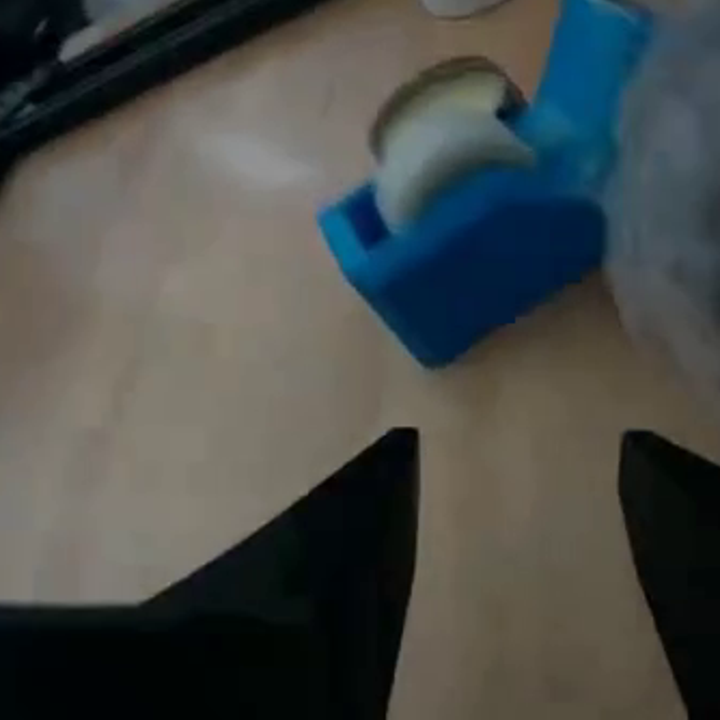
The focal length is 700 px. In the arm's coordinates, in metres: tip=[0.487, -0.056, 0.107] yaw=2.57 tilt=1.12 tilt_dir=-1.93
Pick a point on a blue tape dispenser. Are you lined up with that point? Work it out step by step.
Blue tape dispenser: at (468, 246)
Spot straight below the gripper: (644, 641)
Gap right in the image ≈ -0.024 m
Gap up in the image ≈ 0.106 m
Image right, in the arm's axes = (cos(yaw), sin(yaw)) = (cos(2.57), sin(2.57)) = (-0.841, 0.541)
Image up, in the arm's axes = (-sin(yaw), cos(yaw)) = (-0.541, -0.841)
Move = gap right × image right + gap up × image up = -0.024 × (-0.841, 0.541) + 0.106 × (-0.541, -0.841) = (-0.037, -0.102) m
New position = tip + move = (0.487, -0.056) + (-0.037, -0.102) = (0.450, -0.158) m
Distance to move = √((-0.037)² + (-0.102)²) = 0.109 m
Lined up (within 0.02 m)? 0.109 ≥ 0.02, so no
